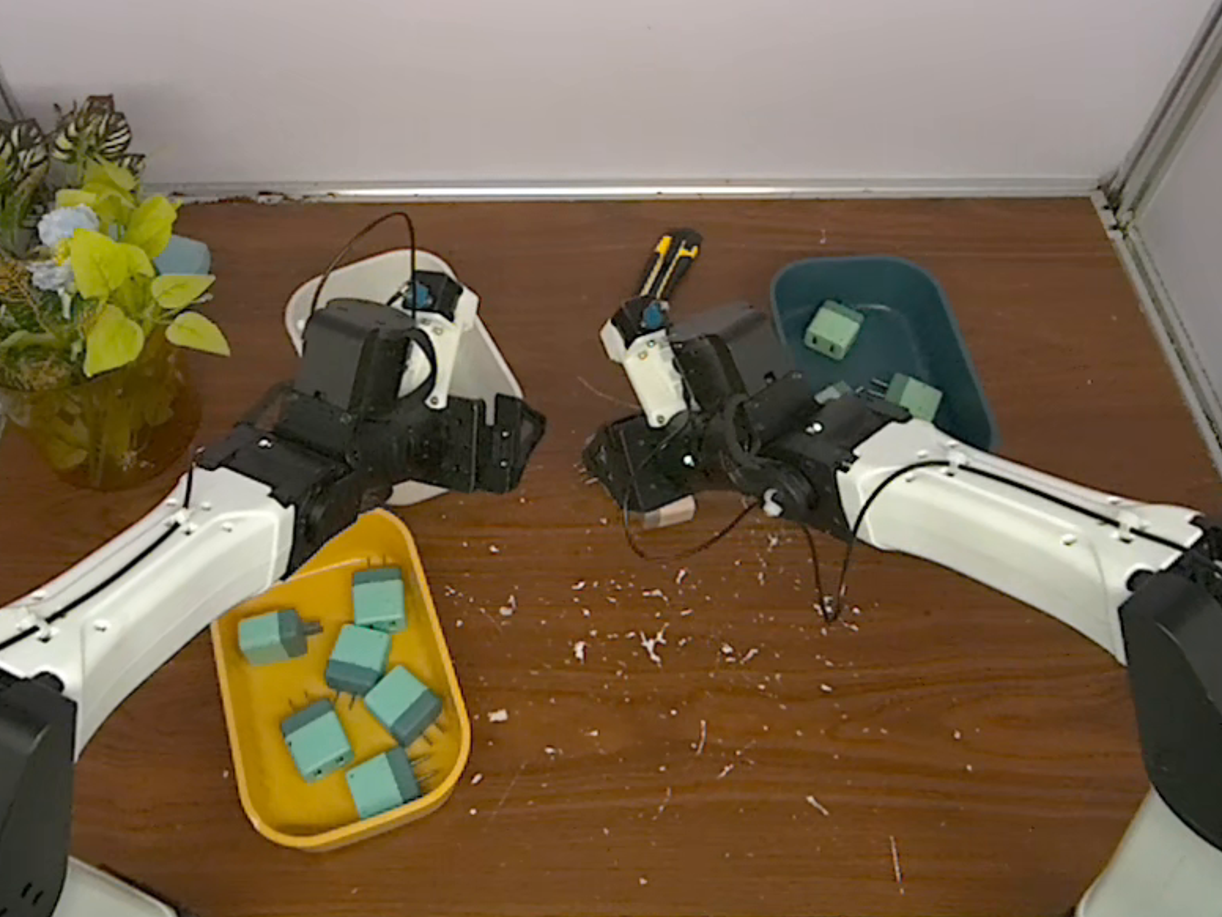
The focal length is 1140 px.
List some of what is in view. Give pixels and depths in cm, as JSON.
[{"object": "teal plug", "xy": [403, 705], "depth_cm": 85.4}, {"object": "green plug in box", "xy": [835, 326], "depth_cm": 108.7}, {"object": "teal plug", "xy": [358, 656], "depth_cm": 88.7}, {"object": "potted green plant", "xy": [41, 260], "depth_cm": 84.9}]
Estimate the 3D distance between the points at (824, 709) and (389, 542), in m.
0.361
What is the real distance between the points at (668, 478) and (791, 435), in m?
0.147
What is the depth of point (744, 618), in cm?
92.6
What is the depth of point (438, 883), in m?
0.806
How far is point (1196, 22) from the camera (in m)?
1.091
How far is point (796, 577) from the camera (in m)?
0.952
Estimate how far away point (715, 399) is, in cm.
71.9
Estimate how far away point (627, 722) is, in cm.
87.7
